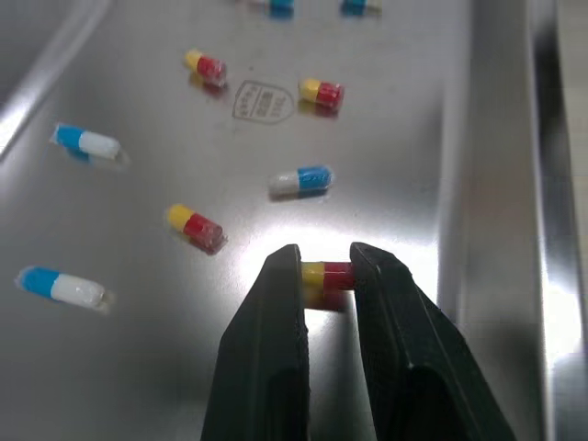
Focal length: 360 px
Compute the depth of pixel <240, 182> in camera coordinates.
0.127 meters
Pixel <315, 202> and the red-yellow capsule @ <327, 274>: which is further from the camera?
pixel <315, 202>
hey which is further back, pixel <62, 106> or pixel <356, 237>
pixel <62, 106>
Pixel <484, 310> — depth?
0.100 meters
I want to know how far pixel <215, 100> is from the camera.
0.142 meters
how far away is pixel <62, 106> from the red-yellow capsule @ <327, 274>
0.122 meters
